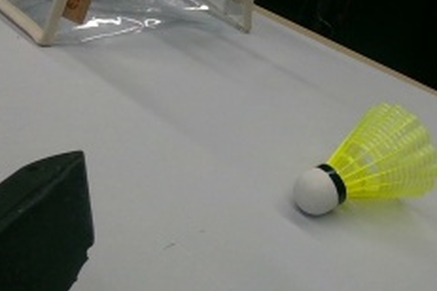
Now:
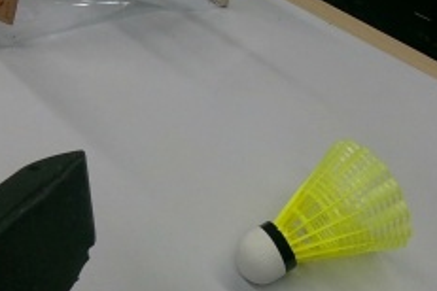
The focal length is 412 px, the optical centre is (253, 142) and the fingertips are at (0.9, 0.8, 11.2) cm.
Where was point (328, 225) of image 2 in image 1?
[371, 163]
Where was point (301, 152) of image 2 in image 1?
[330, 134]
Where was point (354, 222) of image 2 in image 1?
[392, 160]
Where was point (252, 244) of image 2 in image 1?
[311, 177]
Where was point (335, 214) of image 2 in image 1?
[377, 154]
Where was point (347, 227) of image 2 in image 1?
[386, 165]
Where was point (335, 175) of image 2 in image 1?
[375, 126]
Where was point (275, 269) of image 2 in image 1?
[330, 198]
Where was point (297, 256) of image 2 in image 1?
[348, 189]
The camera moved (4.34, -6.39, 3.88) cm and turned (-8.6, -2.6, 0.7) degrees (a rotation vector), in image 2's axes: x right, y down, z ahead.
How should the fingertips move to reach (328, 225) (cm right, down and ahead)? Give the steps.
In image 1: (371, 163)
Lens distortion: small
With the camera's turn undone = (371, 163) rotated by (8.6, 2.6, -0.7) degrees = (392, 99)
Disparity in y = 99 - 225 = -126 px
Pixels from centre = 99 - 142 = -43 px
Depth = (focal length * move down - pixels from centre * move ahead) / disparity = (412 * (-6.39) - (-43) * 3.88) / (-126) = (-2632.68 - (-166.84)) / (-126) = -2465.84 / (-126) = 19.6 cm
Right of the camera = (x - centre x) * depth / focal length = (328 - 253) * 19.6 / 412 = 3.6 cm
Down from the camera = (y - centre y) * depth / focal length = (225 - 142) * 19.6 / 412 = 3.9 cm
From the fingertips = (right, down, depth) - fingertips = (3.6, 3.9, 19.6) - (0.9, 0.8, 11.2) = (2.7, 3.1, 8.4) cm
Between the fingers? no
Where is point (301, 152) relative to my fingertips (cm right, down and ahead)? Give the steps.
In image 1: (330, 134)
Lens distortion: small
With the camera's turn undone = (330, 134) rotated by (8.6, 2.6, -0.7) degrees = (350, 70)
Disparity in y = 70 - 152 = -82 px
Pixels from centre = 70 - 142 = -72 px
Depth = (focal length * move down - pixels from centre * move ahead) / disparity = (412 * (-6.39) - (-72) * 3.88) / (-82) = (-2632.68 - (-279.36)) / (-82) = -2353.32 / (-82) = 28.7 cm
Right of the camera = (x - centre x) * depth / focal length = (301 - 253) * 28.7 / 412 = 3.3 cm
Down from the camera = (y - centre y) * depth / focal length = (152 - 142) * 28.7 / 412 = 0.7 cm
From the fingertips = (right, down, depth) - fingertips = (3.3, 0.7, 28.7) - (0.9, 0.8, 11.2) = (2.4, -0.1, 17.5) cm
Between the fingers? no
